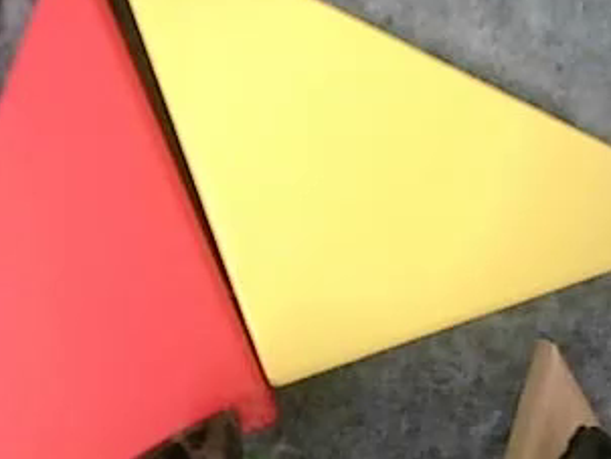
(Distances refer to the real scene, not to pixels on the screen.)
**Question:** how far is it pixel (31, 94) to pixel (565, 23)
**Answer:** 7.5 cm

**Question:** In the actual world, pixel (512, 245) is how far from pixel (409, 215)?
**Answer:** 1.5 cm

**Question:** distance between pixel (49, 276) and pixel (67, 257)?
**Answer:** 0.3 cm

